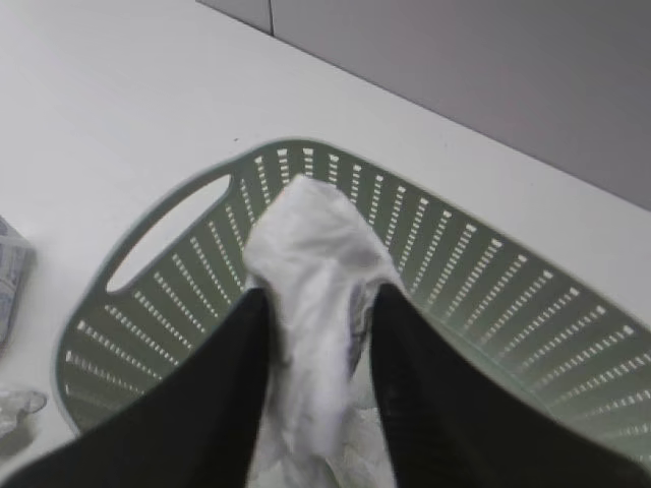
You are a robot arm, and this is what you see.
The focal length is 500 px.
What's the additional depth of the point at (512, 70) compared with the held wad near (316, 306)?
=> 16.4 cm
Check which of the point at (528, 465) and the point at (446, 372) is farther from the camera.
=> the point at (446, 372)
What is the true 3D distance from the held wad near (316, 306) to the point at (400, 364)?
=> 3.0 cm
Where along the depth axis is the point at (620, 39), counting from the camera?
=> 23.5 cm
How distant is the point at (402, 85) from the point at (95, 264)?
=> 22.3 cm
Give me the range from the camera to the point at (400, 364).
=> 9.4 cm
